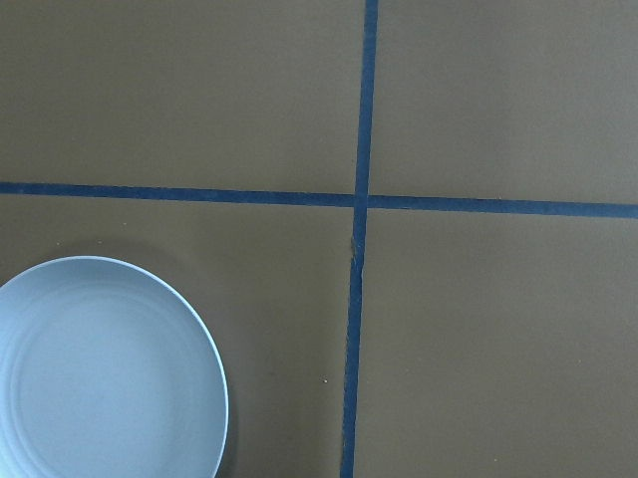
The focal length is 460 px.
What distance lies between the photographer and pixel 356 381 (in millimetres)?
359

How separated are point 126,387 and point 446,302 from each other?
266mm

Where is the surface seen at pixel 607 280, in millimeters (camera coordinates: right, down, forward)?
(213, 32, 341)

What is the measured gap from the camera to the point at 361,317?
36.0 cm

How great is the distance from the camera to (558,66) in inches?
13.76

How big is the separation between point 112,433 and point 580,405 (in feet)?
1.201

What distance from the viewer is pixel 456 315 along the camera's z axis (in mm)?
352

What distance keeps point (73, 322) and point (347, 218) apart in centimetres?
24.0

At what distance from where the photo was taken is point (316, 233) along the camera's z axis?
36.6 centimetres

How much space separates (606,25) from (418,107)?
0.500ft

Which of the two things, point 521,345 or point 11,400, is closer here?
point 521,345

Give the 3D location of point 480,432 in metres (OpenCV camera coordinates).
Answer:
(0.121, 0.148, 0.348)

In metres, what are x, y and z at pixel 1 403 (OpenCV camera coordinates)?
(-0.265, 0.138, 0.380)

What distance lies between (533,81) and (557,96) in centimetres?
2.1

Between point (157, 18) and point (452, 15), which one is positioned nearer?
point (452, 15)

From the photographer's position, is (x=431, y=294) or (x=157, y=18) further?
(x=157, y=18)

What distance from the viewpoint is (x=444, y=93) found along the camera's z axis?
358mm

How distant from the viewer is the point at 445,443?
0.351 meters

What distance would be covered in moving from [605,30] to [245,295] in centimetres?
34.4

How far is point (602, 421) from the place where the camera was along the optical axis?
13.35 inches

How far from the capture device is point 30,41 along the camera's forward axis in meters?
0.398
